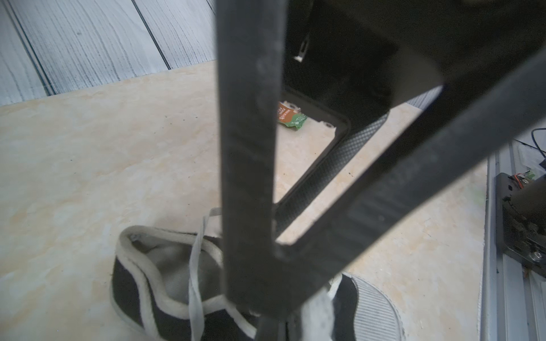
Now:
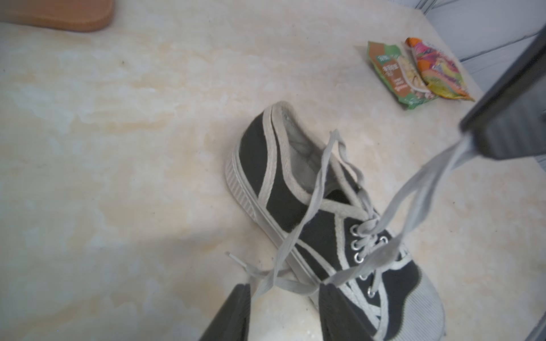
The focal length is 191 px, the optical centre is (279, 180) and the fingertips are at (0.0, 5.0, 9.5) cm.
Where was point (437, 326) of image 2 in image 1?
[392, 330]
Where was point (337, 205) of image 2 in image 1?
[223, 299]
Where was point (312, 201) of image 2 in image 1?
[191, 313]
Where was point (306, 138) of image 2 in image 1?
[173, 242]
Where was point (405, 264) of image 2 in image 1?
[338, 287]
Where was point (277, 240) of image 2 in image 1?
out of view
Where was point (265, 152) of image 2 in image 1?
[135, 285]
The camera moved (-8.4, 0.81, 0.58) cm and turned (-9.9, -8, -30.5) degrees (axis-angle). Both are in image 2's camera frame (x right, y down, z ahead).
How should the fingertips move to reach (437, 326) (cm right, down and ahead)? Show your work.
Same point in image 1: (392, 330)
Lens distortion: small
Corrected for the turn = (392, 330) rotated by (9.9, 8, 30.5) degrees = (331, 329)
Disparity in x = 331 - 437 = -106 px
Pixels from centre = 331 - 279 = 52 px
Depth = (focal length * move right - pixels from centre * move ahead) / disparity = (191 * (-8.4) - 52 * 0.58) / (-106) = (-1604.4 - 30.16) / (-106) = -1634.56 / (-106) = 15.4 cm
Right of the camera ≈ 12.7 cm
Down from the camera ≈ 11.0 cm
From the fingertips = (right, down, depth) - fingertips = (12.7, 11.0, 15.4) - (0.0, 5.0, 9.5) = (12.7, 6.0, 5.9) cm
Would closing now pinch that exact spot? no
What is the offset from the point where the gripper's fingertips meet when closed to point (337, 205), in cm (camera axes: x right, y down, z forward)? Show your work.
Same point in image 1: (223, 299)
Lens distortion: small
Corrected for the turn = (223, 299) rotated by (9.9, 8, 30.5) degrees = (215, 222)
Disparity in x = 215 - 337 = -122 px
Pixels from centre = 215 - 279 = -64 px
Depth = (focal length * move right - pixels from centre * move ahead) / disparity = (191 * (-8.4) - (-64) * 0.58) / (-122) = (-1604.4 - (-37.12)) / (-122) = -1567.28 / (-122) = 12.8 cm
Right of the camera = (x - centre x) * depth / focal length = (337 - 279) * 12.8 / 191 = 3.9 cm
Down from the camera = (y - centre y) * depth / focal length = (205 - 180) * 12.8 / 191 = 1.7 cm
From the fingertips = (right, down, depth) - fingertips = (3.9, 1.7, 12.8) - (0.0, 5.0, 9.5) = (3.9, -3.3, 3.3) cm
Would closing now pinch that exact spot? no
